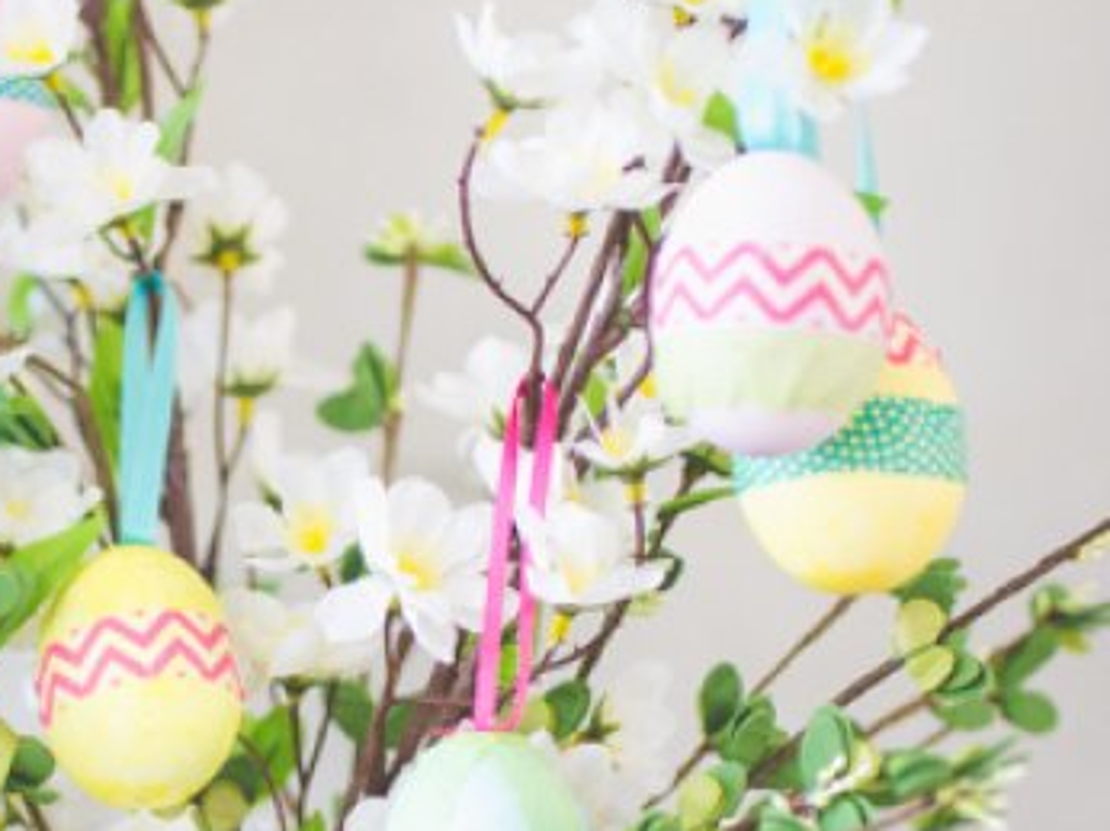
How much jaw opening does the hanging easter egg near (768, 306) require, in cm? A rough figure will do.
4

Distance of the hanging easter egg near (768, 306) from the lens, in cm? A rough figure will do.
85

